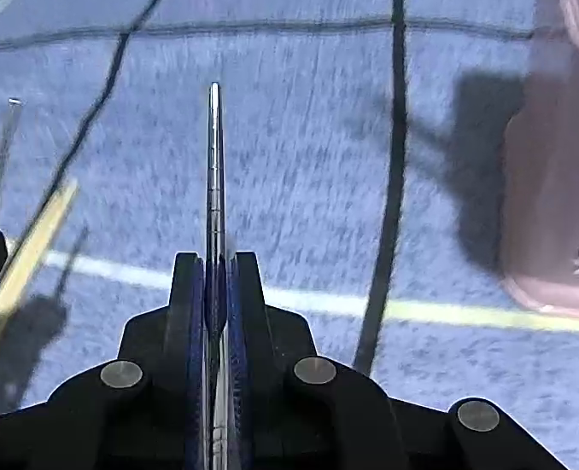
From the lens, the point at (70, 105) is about 273 millimeters away.
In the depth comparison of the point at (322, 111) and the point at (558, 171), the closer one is the point at (558, 171).
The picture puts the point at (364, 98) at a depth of 239 millimeters.
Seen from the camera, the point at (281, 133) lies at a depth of 237 millimeters.
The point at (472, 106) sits 227 millimeters from the camera.
